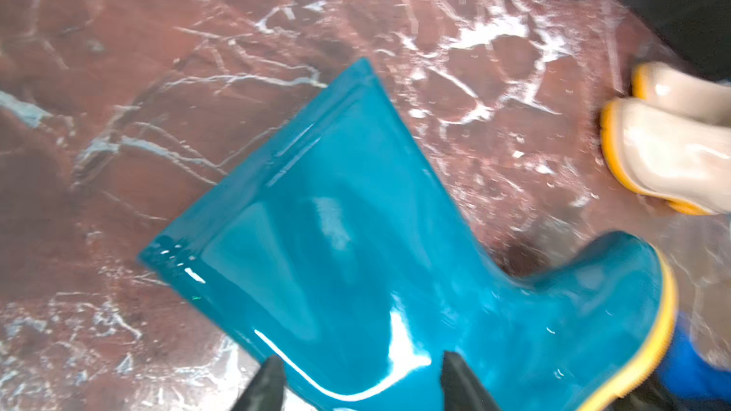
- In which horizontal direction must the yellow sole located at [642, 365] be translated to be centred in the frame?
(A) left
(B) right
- (A) left
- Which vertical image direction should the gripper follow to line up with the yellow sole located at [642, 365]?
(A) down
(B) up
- (A) down
